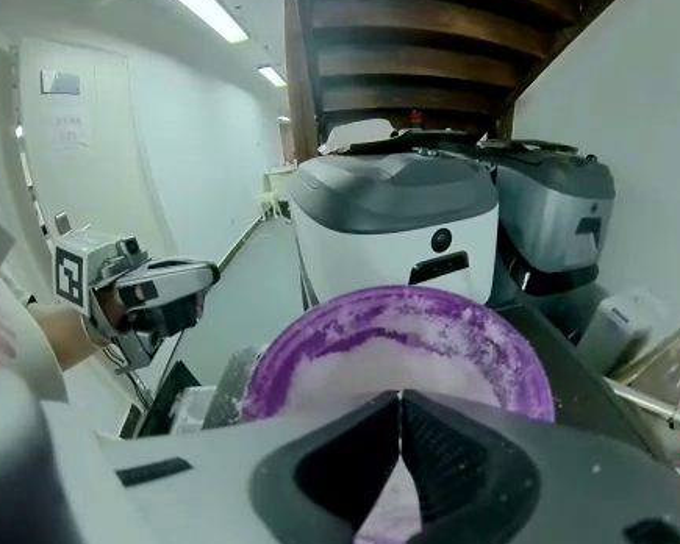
distance camera the point at 275,225
Roughly 373.1 centimetres from the viewpoint.
distance camera the tub near 371,332
Roughly 19.8 centimetres from the viewpoint.
distance camera the point at 565,169
Roughly 49.7 centimetres from the viewpoint.
distance camera the point at 471,110
Roughly 120.3 centimetres from the viewpoint.
distance camera the point at 358,330
Roughly 19.5 centimetres from the viewpoint.
